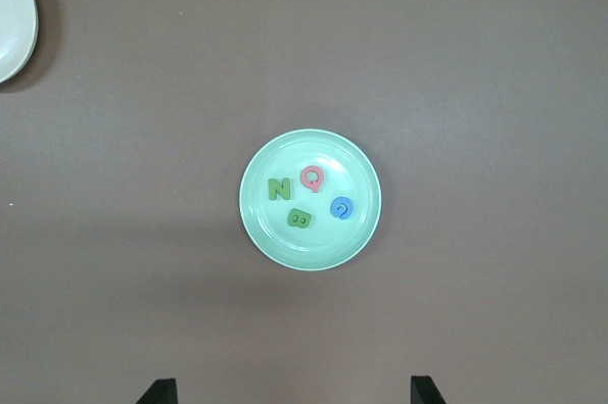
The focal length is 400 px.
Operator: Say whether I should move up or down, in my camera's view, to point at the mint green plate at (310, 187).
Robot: up
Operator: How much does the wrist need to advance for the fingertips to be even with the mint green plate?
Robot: 419 millimeters
